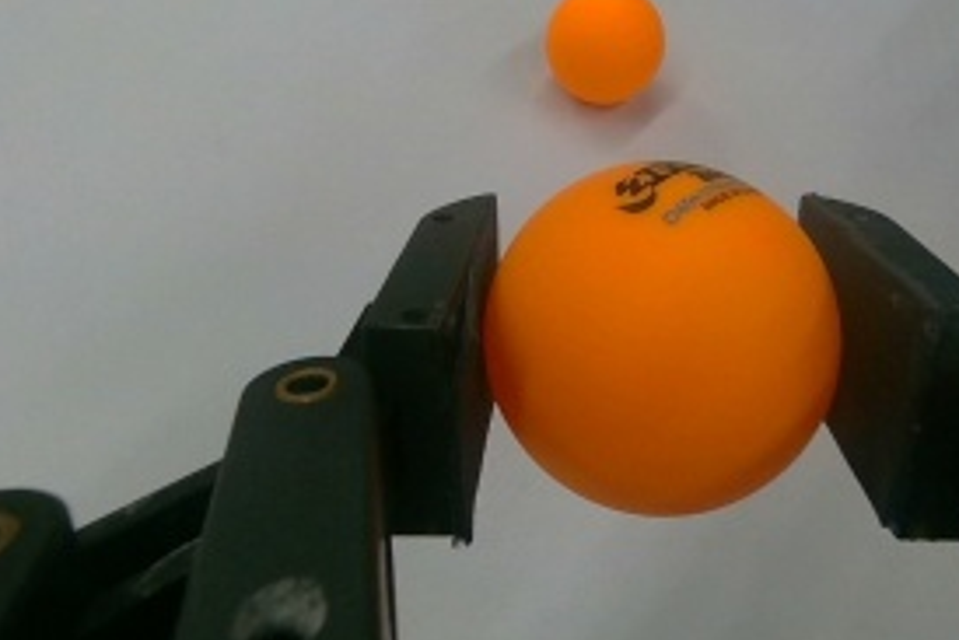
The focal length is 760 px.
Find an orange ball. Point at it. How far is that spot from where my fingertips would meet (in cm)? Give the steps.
Where the fingertips would meet: pixel (638, 262), depth ≈ 11.2 cm
Orange ball: pixel (603, 36), depth ≈ 24.3 cm
Forward = object depth − fingertip depth = 24.3 − 11.2 = 13.1 cm
Right of the fingertips ≈ 0.1 cm
Down from the fingertips ≈ -7.0 cm
Straight-line distance = √(forward² + right² + down²) = √(13.1² + 0.1² + (-7.0)²) = 14.9 cm
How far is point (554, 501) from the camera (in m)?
0.191
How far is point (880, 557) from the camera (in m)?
0.187
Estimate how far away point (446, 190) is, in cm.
24.4
